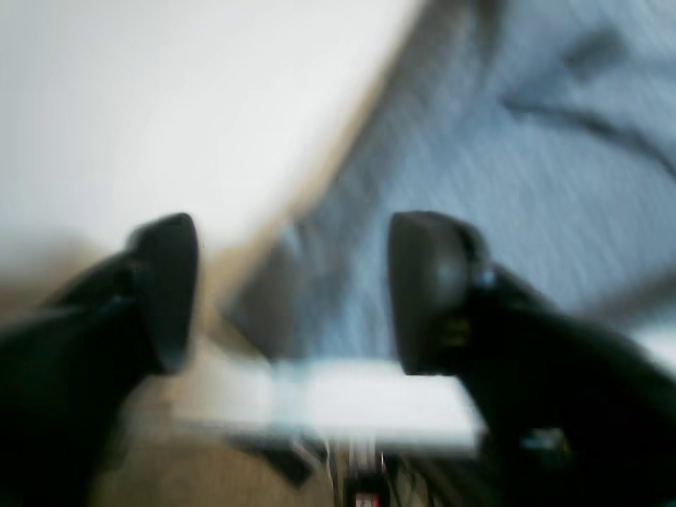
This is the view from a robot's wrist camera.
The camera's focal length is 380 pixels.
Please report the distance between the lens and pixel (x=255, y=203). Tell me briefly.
From where the picture was taken, pixel (x=255, y=203) is about 20.3cm away.
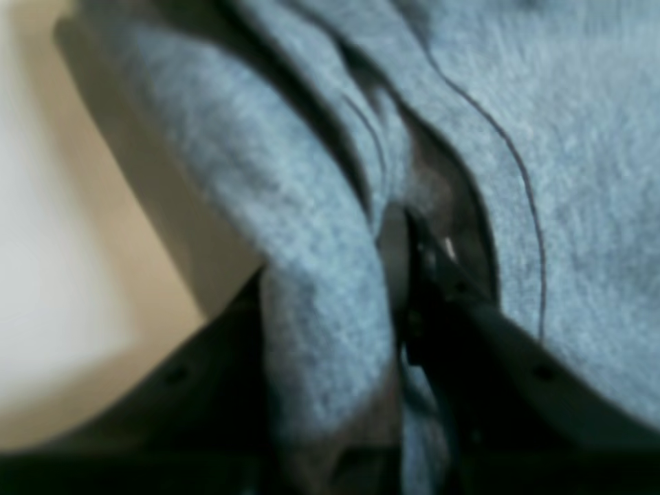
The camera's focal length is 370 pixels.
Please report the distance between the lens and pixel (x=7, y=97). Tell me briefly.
From where the picture was taken, pixel (x=7, y=97) is about 9.4cm away.
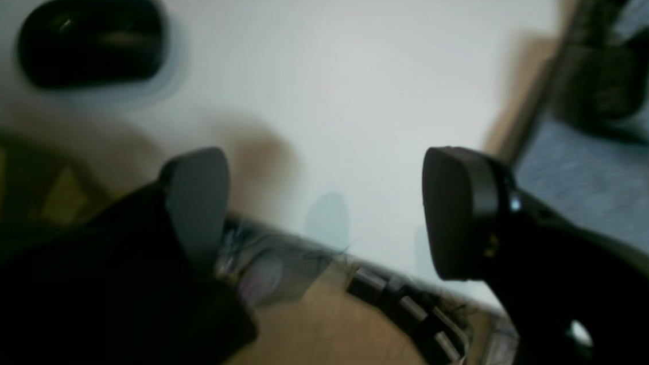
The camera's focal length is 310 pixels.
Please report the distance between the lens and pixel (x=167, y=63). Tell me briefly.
From where the picture was taken, pixel (x=167, y=63) is about 22.6cm away.
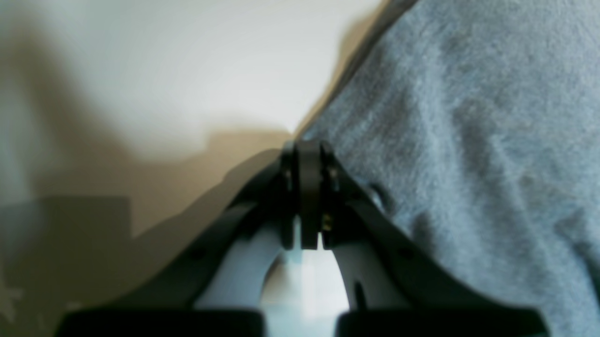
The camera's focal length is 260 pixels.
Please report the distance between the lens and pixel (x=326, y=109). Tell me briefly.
From where the picture was taken, pixel (x=326, y=109) is about 13.3cm away.
